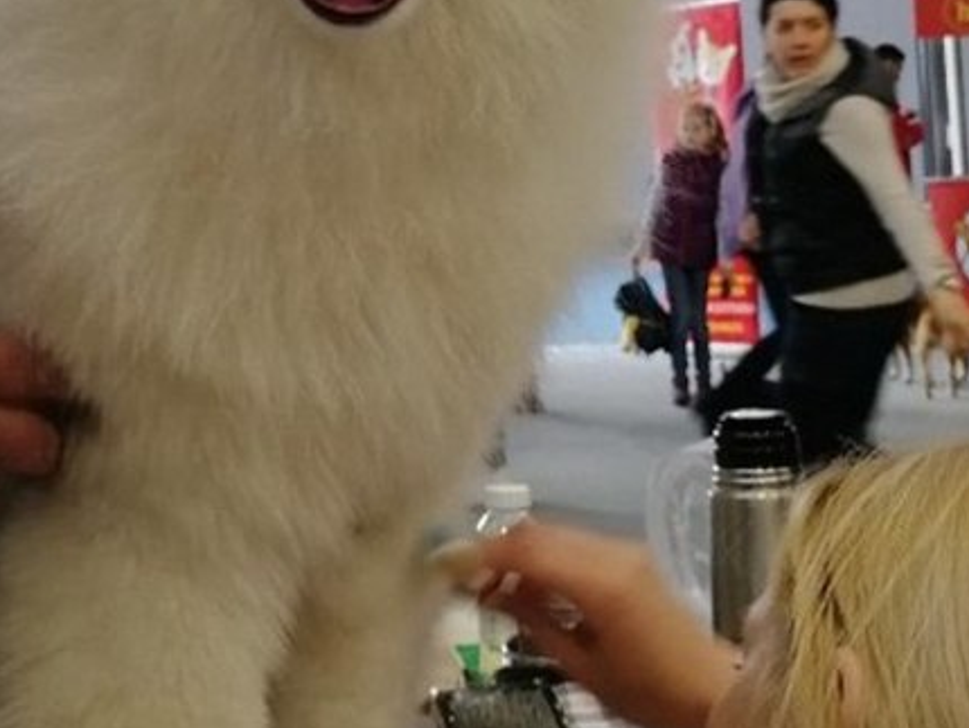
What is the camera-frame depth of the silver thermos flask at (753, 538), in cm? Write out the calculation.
Opposite edges: (752, 409), (737, 644)
True size across the line of sight: about 24.4 cm
Size in the image = sqrt((752 - 737)^2 + (644 - 409)^2) = 235 px
Focal length: about 1900 px
Distance from the camera = focal length * true size / size in the image = 1900 * 24.4 / 235 = 197.3 cm
